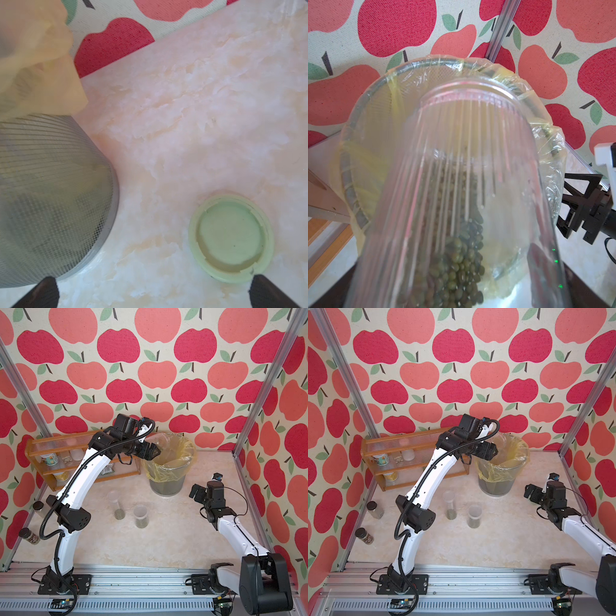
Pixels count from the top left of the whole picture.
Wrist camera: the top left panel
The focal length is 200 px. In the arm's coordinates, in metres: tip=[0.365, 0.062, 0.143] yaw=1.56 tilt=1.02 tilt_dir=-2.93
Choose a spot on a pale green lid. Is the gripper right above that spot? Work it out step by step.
Pale green lid: at (231, 238)
Going straight down, the gripper lands at: (194, 292)
Gap right in the image ≈ 0.043 m
Gap up in the image ≈ 0.045 m
Image right, in the arm's axes = (cos(yaw), sin(yaw)) = (cos(1.56), sin(1.56)) = (0.011, 1.000)
Image up, in the arm's axes = (-sin(yaw), cos(yaw)) = (-1.000, 0.011)
Move = gap right × image right + gap up × image up = 0.043 × (0.011, 1.000) + 0.045 × (-1.000, 0.011) = (-0.045, 0.043) m
Goal = tip + move = (0.365, 0.062) + (-0.045, 0.043) = (0.320, 0.105) m
Distance to move = √((-0.045)² + 0.043²) = 0.062 m
Lined up (within 0.02 m)? 0.062 ≥ 0.02, so no
